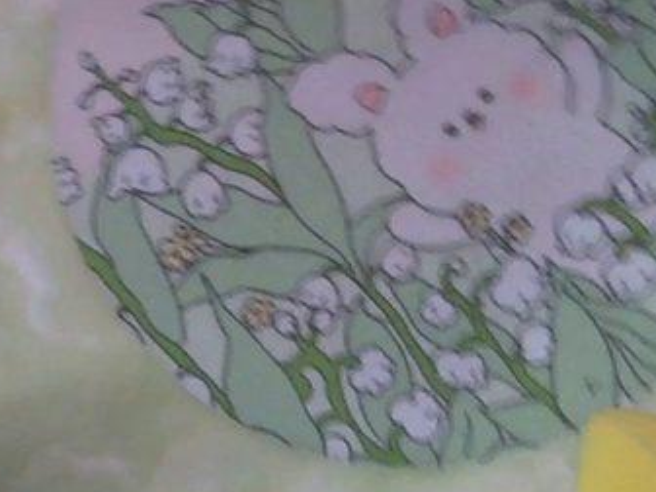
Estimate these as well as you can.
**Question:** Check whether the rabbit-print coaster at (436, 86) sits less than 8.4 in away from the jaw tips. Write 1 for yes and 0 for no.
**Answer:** 1

